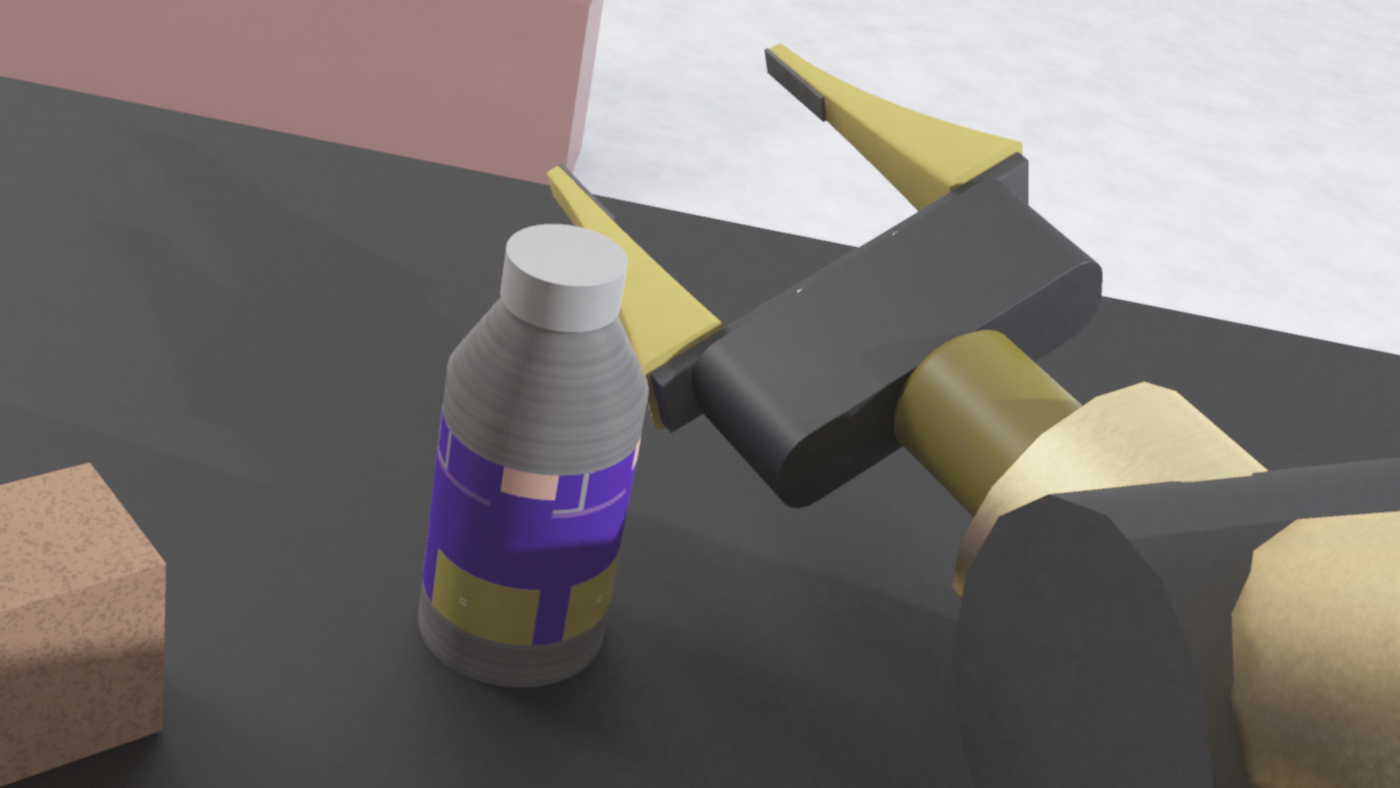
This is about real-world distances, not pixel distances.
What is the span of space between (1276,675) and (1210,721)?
0.065ft

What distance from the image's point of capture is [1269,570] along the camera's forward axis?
0.397 m

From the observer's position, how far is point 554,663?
1.647 ft

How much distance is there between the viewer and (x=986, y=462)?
48.8 centimetres

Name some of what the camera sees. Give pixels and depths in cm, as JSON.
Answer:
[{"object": "bottle", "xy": [534, 466], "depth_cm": 46.2}]

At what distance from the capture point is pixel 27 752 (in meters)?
0.442

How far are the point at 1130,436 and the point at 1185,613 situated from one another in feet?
0.239

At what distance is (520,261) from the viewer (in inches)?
17.81

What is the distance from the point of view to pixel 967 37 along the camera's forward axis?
2786mm

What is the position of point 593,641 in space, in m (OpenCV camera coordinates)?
(-0.029, 0.068, 0.511)

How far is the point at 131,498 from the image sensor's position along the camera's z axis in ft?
1.773

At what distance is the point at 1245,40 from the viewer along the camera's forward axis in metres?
2.984

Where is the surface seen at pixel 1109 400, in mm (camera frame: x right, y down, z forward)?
(102, 2, 465)

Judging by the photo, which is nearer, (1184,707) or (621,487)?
(1184,707)

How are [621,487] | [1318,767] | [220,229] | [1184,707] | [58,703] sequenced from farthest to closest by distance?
1. [220,229]
2. [621,487]
3. [58,703]
4. [1184,707]
5. [1318,767]

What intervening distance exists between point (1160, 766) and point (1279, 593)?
4.7 cm

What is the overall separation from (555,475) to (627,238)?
0.399 feet

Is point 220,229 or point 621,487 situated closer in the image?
point 621,487
